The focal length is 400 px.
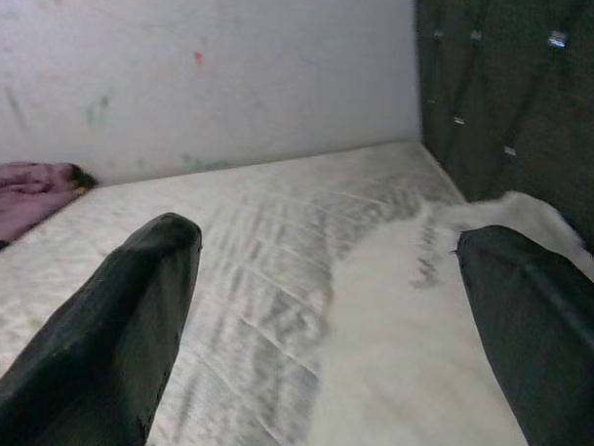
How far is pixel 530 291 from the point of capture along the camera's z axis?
73 mm

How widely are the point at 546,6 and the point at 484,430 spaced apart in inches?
19.42

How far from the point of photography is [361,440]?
0.955 ft

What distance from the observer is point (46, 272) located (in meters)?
0.96

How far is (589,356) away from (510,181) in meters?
0.67

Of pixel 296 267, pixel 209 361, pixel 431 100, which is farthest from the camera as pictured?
pixel 431 100

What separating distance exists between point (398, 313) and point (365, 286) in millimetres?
55

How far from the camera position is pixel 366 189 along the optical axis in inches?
40.82

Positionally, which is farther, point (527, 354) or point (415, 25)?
point (415, 25)

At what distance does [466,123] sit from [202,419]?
728mm

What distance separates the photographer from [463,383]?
304 mm

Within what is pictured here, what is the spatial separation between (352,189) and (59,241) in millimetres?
831

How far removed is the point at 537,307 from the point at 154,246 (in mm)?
72

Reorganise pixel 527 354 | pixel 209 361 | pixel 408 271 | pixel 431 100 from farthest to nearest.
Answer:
1. pixel 431 100
2. pixel 209 361
3. pixel 408 271
4. pixel 527 354

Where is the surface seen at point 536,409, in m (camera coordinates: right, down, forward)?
(0.045, 0.035, 0.074)

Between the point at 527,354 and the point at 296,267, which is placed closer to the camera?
the point at 527,354

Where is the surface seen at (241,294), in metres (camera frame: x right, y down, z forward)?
(-0.102, 0.131, 0.734)

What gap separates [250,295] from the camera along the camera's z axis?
0.73 m

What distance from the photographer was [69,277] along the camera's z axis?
35.95 inches

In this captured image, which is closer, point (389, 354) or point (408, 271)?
point (389, 354)

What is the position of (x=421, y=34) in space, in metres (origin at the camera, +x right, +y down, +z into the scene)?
(0.348, -0.524, 1.093)

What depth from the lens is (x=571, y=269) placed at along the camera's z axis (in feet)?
0.24

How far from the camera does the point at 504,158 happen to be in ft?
2.15
